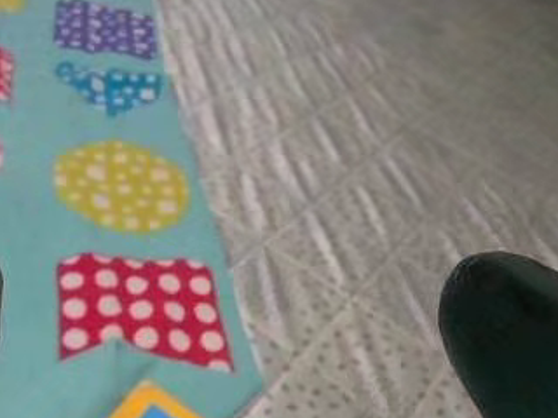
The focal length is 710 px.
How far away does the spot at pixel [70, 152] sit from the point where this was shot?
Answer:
About 651 mm.
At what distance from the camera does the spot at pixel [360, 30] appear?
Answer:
About 1156 mm.
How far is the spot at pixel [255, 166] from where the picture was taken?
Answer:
About 745 mm.
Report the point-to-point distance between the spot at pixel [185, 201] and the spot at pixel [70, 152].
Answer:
About 118 mm.
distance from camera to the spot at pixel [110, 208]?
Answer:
About 612 mm.
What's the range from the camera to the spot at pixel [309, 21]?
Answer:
About 1111 mm.
